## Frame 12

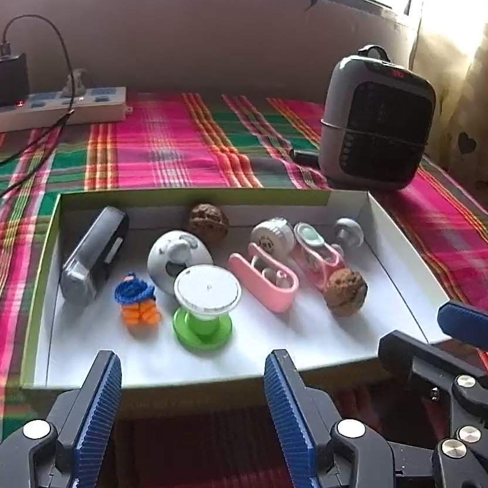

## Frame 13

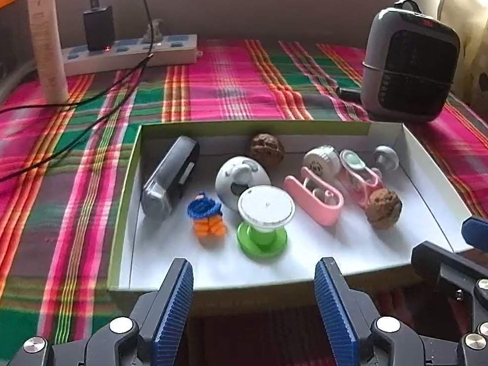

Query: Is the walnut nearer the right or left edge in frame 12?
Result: right
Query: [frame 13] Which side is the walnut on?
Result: right
